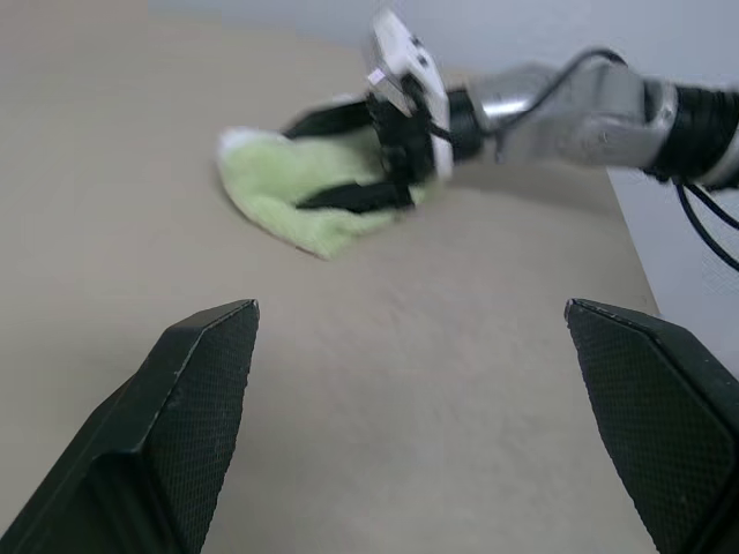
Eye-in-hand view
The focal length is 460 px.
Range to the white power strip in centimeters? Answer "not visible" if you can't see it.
not visible
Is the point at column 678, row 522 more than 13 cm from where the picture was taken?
nope
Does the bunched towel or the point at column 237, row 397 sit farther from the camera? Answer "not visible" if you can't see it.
the bunched towel
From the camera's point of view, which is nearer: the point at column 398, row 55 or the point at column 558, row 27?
the point at column 398, row 55
